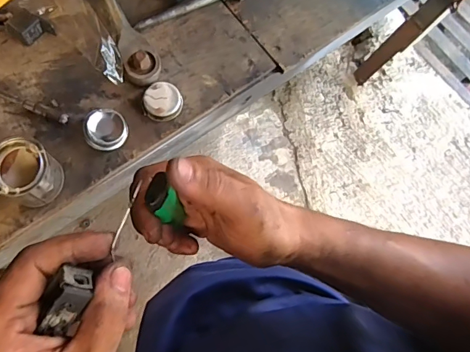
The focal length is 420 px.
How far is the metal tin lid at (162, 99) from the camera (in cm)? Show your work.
Edge pixels: (141, 101), (183, 101)
True span: about 4.6 cm
Span in pixels = 183 - 141 = 42 px
Depth = focal length * true span / span in pixels = 420 * 4.6 / 42 = 46.0 cm
